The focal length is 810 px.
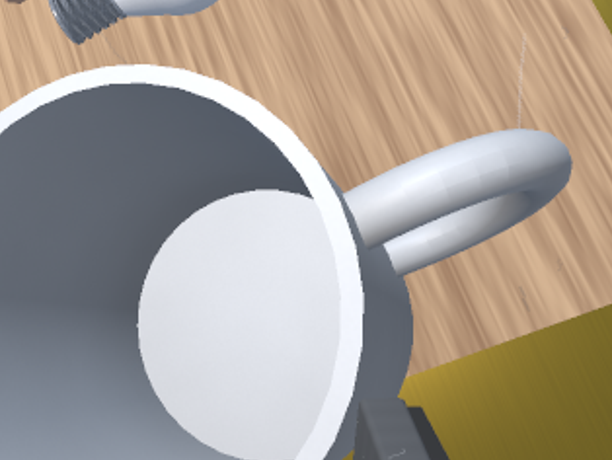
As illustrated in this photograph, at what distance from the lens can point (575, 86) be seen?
208 mm

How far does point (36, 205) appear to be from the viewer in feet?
0.494

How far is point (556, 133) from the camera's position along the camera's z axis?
20.7 centimetres

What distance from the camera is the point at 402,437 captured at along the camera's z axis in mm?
85

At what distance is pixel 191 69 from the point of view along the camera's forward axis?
22.8 cm

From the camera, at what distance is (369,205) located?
12.6 centimetres

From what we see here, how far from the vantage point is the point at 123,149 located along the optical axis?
156 millimetres
